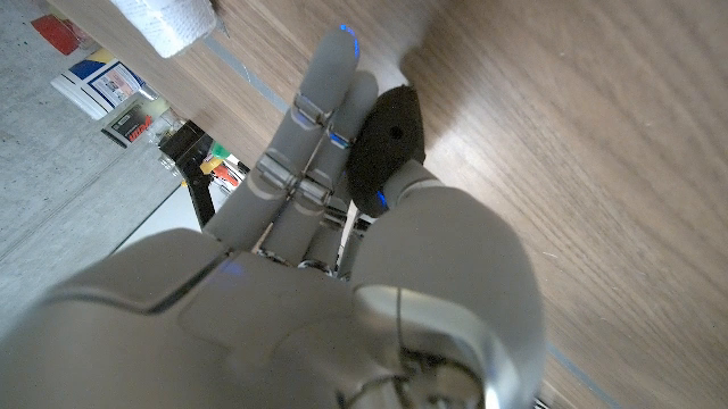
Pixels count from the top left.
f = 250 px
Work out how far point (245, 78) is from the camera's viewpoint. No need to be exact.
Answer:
~23 cm
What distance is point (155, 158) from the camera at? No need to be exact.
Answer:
~146 cm
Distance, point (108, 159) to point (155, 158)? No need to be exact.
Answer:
~31 cm
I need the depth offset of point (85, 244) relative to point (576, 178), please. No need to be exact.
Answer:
~130 cm
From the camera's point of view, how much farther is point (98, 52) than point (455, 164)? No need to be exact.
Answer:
~47 cm
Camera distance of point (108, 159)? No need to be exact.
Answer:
~116 cm
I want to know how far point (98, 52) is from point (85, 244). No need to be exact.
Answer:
~130 cm
